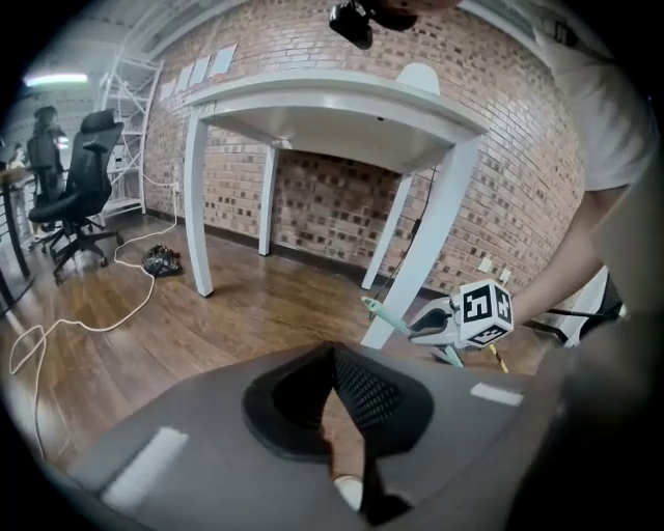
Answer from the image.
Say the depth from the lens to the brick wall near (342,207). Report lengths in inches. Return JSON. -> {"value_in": 35}
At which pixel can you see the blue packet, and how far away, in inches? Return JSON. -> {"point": null, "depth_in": null}
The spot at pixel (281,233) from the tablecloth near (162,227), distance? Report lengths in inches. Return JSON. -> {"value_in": null}
